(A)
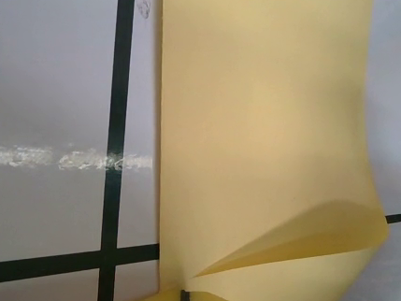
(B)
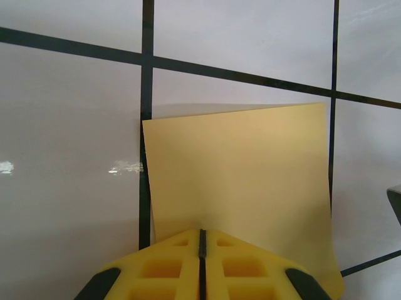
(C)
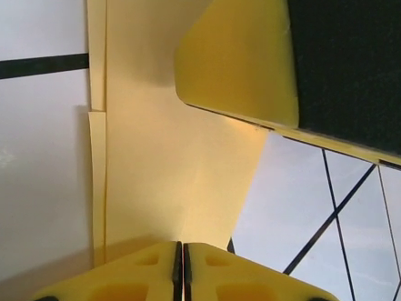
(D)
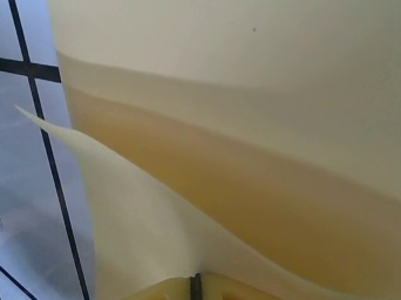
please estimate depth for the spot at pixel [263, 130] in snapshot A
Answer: Maybe 0.110 metres.
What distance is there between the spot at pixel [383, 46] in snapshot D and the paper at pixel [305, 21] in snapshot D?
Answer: I'd say 0.010 metres.
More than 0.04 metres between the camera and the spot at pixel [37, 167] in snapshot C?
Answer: yes
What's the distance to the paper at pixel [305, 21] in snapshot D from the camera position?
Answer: It's about 0.058 metres away.
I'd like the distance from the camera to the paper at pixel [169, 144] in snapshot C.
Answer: I'd estimate 0.113 metres.
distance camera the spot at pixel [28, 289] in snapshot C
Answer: 0.077 metres from the camera.
